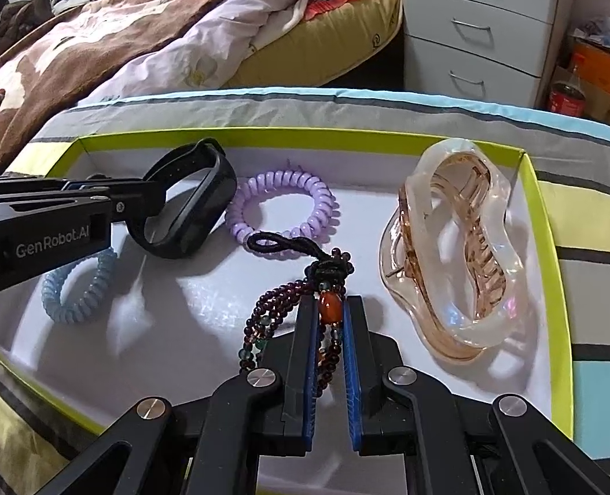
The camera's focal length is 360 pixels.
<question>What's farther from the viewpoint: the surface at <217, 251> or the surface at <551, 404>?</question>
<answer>The surface at <217, 251> is the more distant one.</answer>
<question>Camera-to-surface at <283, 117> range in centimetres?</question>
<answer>Roughly 23.0 centimeters.</answer>
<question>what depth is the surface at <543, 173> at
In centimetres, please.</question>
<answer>About 17.0 centimeters from the camera.</answer>
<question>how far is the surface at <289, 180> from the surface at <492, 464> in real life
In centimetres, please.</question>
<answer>It comes to 15.6 centimeters.</answer>
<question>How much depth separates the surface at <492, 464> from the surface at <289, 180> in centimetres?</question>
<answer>The surface at <289, 180> is 12.4 centimeters farther back.</answer>
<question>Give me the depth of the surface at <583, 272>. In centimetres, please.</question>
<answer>Looks like 13.3 centimeters.</answer>
